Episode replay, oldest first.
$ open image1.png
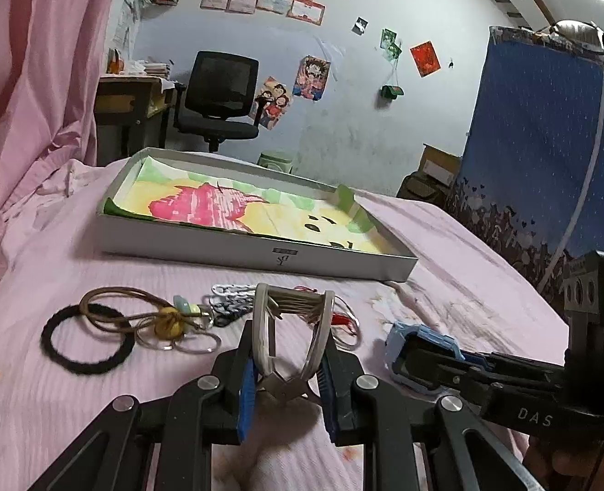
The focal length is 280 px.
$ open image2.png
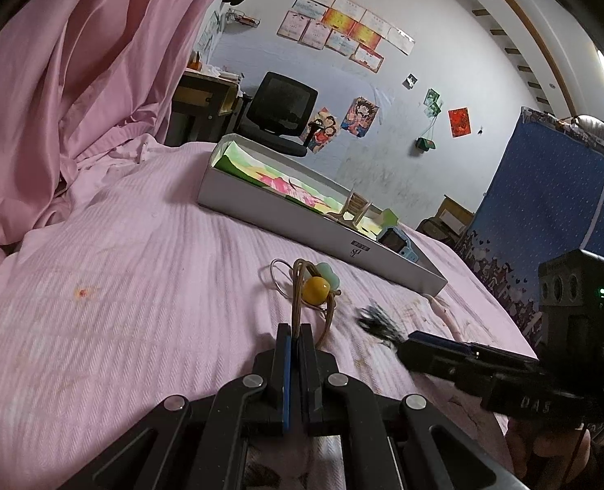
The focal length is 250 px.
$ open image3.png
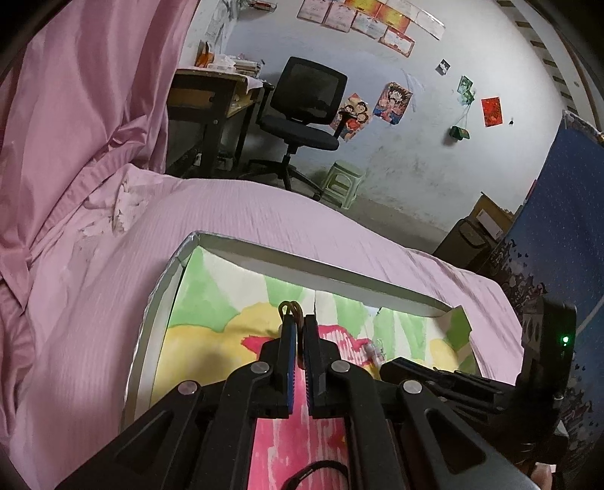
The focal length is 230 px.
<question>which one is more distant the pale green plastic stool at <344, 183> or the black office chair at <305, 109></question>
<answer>pale green plastic stool</answer>
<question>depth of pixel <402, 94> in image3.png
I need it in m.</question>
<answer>1.416</answer>
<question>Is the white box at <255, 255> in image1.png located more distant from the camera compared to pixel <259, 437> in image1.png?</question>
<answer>Yep.</answer>
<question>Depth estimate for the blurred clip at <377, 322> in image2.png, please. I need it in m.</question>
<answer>0.162</answer>
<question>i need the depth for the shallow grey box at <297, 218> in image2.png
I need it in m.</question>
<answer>0.225</answer>
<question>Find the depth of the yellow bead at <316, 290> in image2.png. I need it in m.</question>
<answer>0.147</answer>
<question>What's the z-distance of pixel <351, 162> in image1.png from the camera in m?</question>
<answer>2.503</answer>
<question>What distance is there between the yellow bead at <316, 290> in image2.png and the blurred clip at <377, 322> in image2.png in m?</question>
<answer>0.053</answer>
